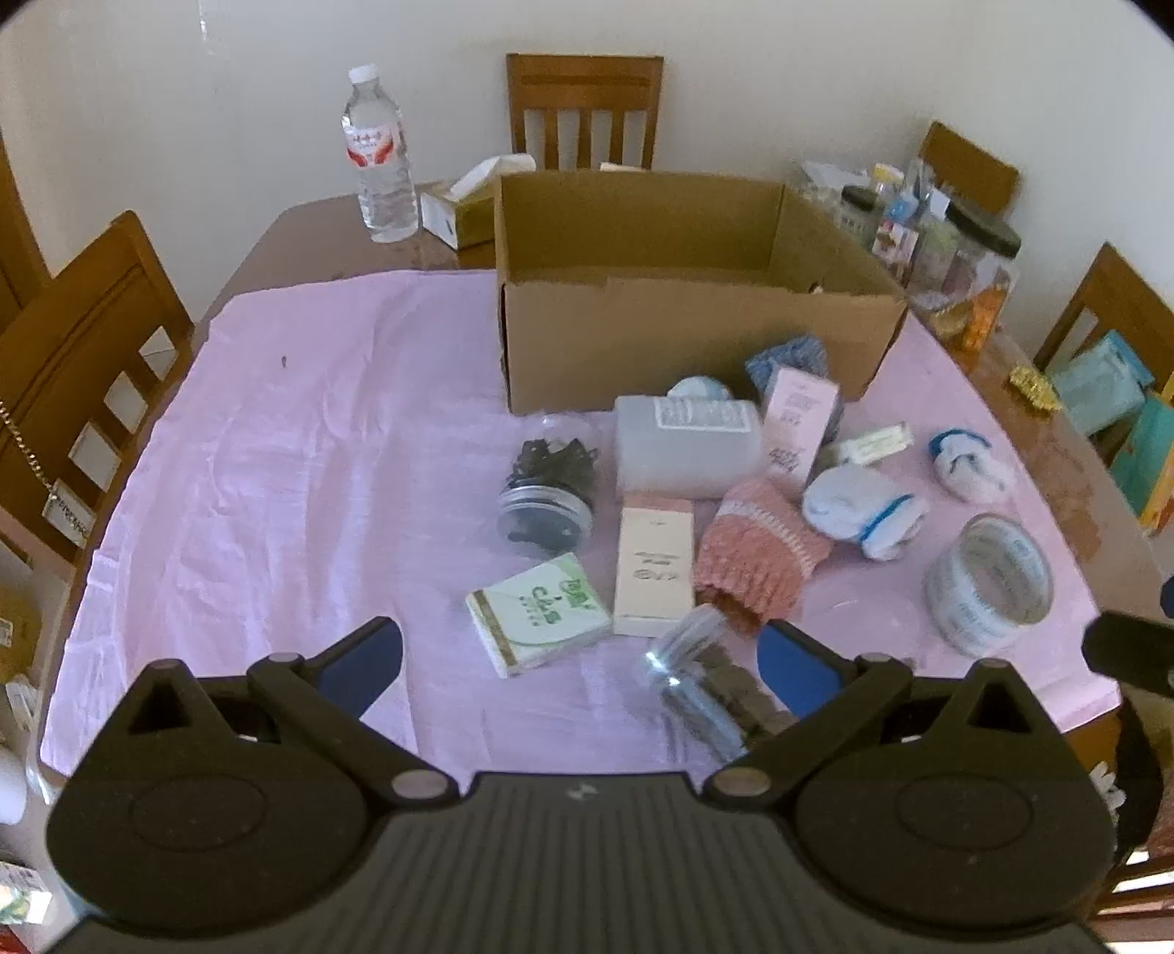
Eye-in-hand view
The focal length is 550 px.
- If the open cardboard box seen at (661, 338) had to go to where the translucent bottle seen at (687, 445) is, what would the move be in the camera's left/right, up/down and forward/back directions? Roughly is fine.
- 1 cm to the right / 7 cm down / 4 cm back
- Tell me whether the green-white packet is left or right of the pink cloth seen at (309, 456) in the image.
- right
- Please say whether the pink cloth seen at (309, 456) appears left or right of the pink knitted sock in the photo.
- left
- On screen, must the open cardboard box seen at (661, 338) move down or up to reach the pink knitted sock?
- down
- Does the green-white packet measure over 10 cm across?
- nope
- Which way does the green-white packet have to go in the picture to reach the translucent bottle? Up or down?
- up
